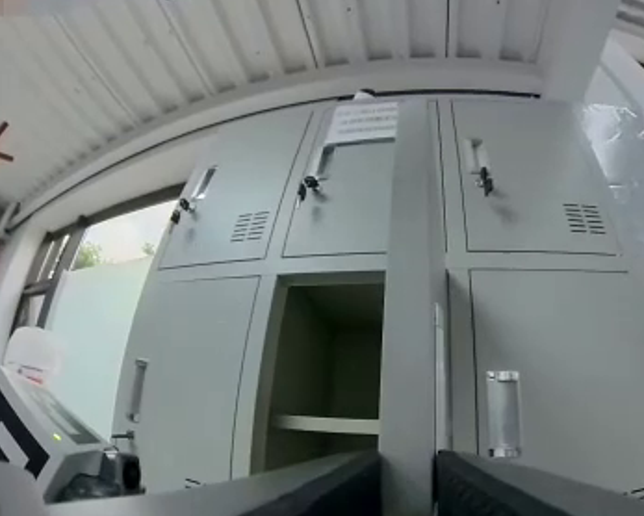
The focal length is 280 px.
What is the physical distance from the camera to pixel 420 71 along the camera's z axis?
1.307 metres

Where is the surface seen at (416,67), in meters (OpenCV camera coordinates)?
(0.426, -1.024, 1.336)

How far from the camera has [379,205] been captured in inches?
18.26

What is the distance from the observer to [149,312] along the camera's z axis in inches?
20.58

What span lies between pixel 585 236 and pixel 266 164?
619mm

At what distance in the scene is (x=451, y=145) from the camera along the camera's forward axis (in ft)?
1.612

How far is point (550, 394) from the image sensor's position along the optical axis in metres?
0.231

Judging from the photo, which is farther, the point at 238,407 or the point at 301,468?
the point at 238,407

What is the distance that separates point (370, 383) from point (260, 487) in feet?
2.264

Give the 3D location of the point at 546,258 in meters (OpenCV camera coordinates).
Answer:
(0.314, -0.012, 0.319)

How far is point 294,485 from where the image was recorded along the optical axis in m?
0.068

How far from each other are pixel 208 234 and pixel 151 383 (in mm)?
284

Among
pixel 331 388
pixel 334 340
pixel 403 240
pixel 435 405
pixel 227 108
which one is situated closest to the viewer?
pixel 435 405

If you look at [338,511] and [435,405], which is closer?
[338,511]

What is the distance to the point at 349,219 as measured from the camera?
1.530ft

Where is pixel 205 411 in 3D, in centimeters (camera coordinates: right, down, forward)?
(-18.3, 21.2, 38.1)

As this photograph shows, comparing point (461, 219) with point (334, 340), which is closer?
point (461, 219)

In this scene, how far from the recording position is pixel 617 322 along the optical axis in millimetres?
235

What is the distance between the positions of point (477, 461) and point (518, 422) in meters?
0.257

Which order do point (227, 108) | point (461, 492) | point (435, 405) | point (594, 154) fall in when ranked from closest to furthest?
1. point (461, 492)
2. point (435, 405)
3. point (594, 154)
4. point (227, 108)

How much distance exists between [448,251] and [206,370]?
40.2 centimetres

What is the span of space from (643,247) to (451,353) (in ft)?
1.244

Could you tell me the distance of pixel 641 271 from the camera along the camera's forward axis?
251 mm
